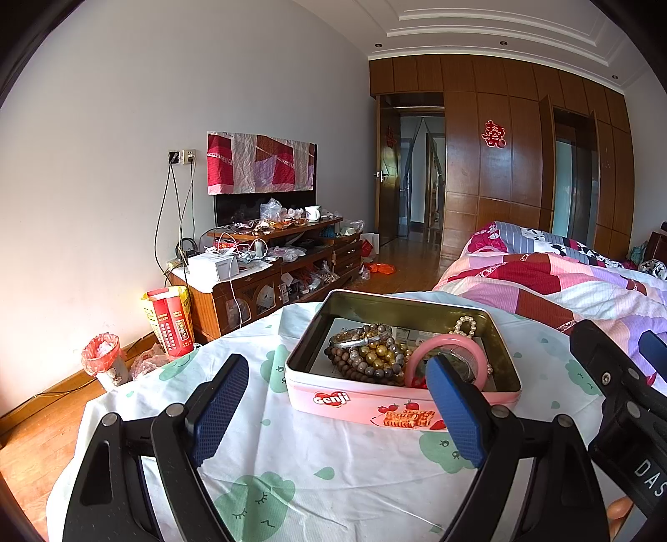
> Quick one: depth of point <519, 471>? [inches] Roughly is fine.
5 in
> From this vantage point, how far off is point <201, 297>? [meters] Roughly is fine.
1.05 m
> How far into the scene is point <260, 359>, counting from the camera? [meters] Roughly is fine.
0.25 m
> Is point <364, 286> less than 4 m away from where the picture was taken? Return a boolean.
true
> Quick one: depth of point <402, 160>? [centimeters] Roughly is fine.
362 cm
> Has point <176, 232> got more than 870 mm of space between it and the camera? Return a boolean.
true
